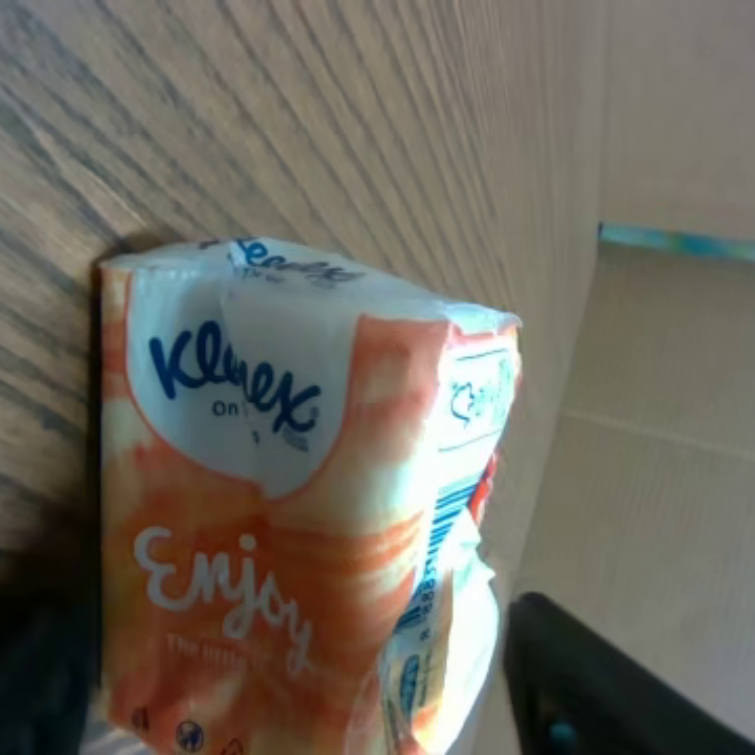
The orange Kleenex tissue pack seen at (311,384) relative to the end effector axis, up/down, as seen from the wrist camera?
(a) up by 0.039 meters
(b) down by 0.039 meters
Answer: a
